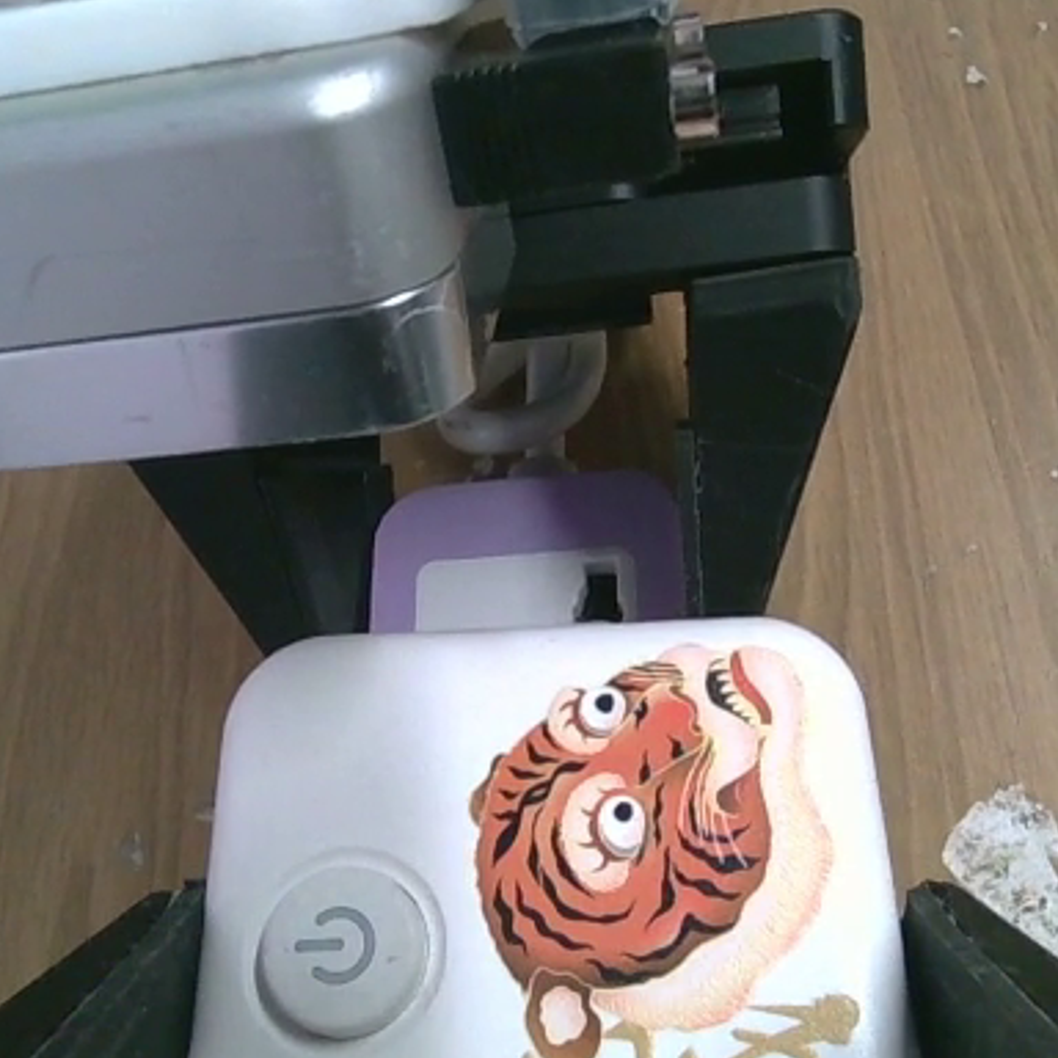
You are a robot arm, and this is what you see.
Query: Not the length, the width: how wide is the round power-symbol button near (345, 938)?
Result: Around 1.3 centimetres.
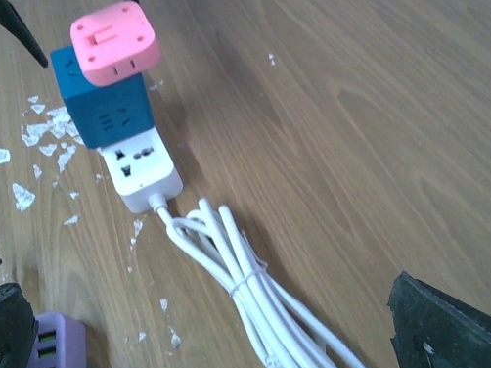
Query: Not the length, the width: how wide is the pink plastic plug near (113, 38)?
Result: Around 5.5 centimetres.
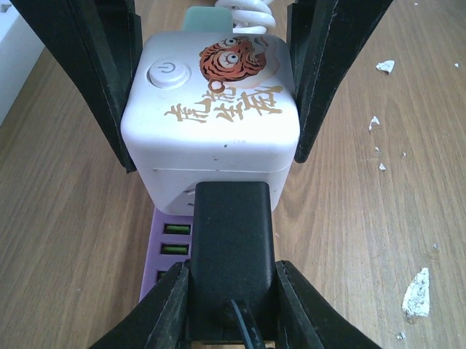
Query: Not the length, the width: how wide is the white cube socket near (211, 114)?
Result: Around 5.5 centimetres.
